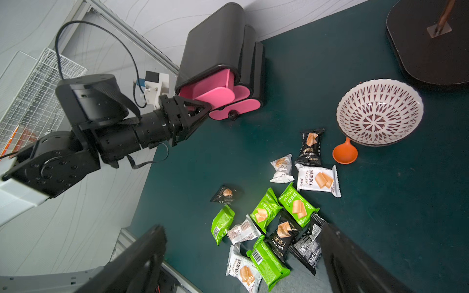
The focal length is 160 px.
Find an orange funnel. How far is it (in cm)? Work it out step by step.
Position in the image: (345, 153)
Edges: (336, 161), (353, 146)
Size in the image = √((353 - 336)² + (161 - 146)²) = 23 px
True size ≈ 4.3 cm
Depth = focal length · true size / size in the image = 160 · 4.3 / 23 = 29.9 cm
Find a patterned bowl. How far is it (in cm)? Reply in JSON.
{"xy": [380, 114], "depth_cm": 30.7}
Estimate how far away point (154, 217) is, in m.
0.58
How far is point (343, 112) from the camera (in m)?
0.32
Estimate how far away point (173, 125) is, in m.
0.30
